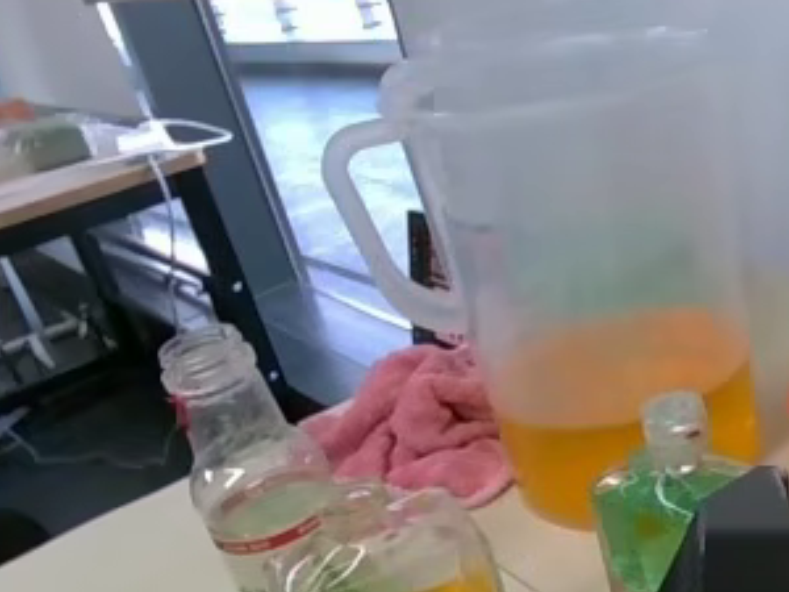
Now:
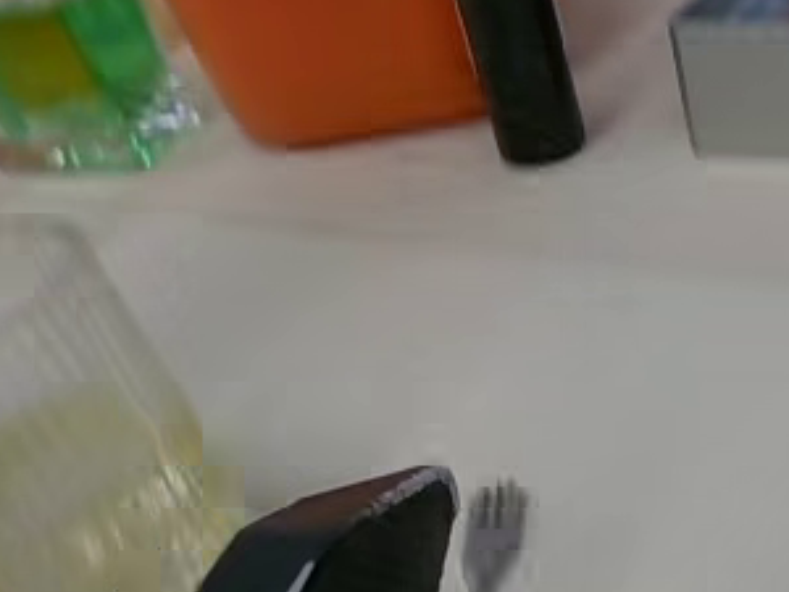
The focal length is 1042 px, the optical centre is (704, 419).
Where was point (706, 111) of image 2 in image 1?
out of view
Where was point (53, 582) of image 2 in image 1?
out of view
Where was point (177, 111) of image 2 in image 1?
out of view
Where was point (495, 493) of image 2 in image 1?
out of view
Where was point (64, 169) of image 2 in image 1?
out of view
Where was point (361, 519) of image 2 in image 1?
on the gripper
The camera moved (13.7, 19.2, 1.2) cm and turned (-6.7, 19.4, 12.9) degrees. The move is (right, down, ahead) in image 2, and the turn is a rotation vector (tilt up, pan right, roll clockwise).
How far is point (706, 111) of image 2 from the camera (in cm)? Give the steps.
Same point in image 1: out of view, so can't triangulate
Depth by eye ~ 39.7 cm
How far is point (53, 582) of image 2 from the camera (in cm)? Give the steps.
Same point in image 1: out of view, so can't triangulate
Depth by eye ~ 22.5 cm
